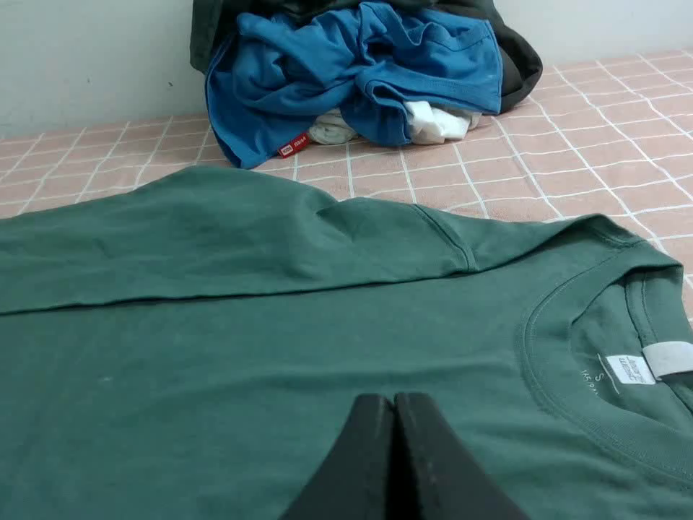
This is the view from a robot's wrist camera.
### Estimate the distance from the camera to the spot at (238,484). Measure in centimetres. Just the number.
30.4

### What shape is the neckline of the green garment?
The neckline is rounded.

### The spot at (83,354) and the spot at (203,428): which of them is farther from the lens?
spot at (83,354)

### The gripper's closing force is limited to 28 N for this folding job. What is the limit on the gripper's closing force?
28 N

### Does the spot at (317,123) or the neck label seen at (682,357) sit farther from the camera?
spot at (317,123)

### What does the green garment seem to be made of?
It seems to be made of soft fabric, such as cotton.

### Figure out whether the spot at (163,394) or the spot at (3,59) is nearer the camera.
spot at (163,394)

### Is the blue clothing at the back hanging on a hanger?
No, the blue clothing is bunched up in a pile.

